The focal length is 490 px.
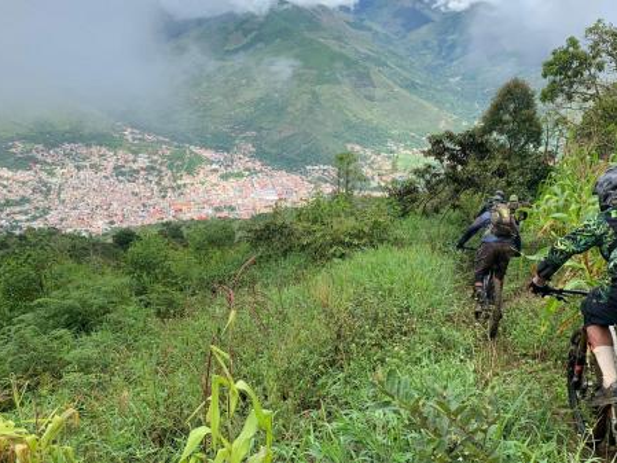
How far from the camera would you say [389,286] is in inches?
235

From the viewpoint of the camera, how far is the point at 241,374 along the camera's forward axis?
4.23 meters

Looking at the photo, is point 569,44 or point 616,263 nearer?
point 616,263

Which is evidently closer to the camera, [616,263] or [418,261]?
[616,263]

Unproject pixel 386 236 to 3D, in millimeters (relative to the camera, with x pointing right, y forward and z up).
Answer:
(1702, 10576, -120)

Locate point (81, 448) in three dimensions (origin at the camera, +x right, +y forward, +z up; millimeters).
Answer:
(-1548, 3371, -1485)

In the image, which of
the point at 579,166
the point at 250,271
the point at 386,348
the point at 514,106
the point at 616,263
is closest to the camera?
the point at 616,263

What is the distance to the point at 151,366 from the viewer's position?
5.00m

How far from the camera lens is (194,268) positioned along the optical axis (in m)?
12.9

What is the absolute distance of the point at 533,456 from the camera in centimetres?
237

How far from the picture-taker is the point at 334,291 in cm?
586

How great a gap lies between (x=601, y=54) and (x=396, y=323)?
56.2ft

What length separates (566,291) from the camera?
3423mm

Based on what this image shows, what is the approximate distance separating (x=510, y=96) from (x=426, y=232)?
18.6 feet

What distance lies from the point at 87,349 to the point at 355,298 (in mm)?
3468

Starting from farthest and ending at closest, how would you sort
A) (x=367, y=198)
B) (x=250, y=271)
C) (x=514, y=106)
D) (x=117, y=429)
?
1. (x=367, y=198)
2. (x=514, y=106)
3. (x=250, y=271)
4. (x=117, y=429)

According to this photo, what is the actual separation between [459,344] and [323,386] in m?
1.42

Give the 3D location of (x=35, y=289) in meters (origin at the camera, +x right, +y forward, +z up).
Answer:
(-5.72, 10.33, -1.21)

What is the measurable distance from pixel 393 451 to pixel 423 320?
2.71 metres

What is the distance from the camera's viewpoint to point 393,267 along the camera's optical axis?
274 inches

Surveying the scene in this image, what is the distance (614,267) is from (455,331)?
2.12 meters

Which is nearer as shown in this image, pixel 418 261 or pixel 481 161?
pixel 418 261

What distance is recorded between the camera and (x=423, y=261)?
7.29m
